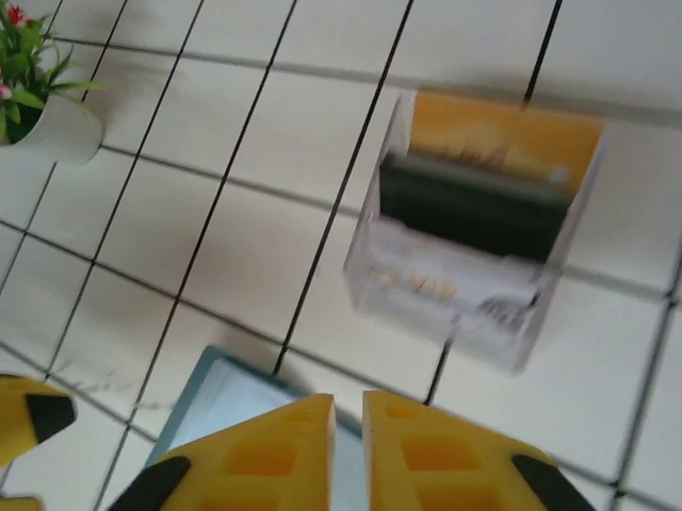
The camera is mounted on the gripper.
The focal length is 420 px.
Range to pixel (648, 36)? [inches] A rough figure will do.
approx. 10 inches

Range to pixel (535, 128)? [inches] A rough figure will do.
approx. 8 inches

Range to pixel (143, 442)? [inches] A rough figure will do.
approx. 12 inches

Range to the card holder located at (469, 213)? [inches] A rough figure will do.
approx. 8 inches

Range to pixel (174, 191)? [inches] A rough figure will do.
approx. 14 inches

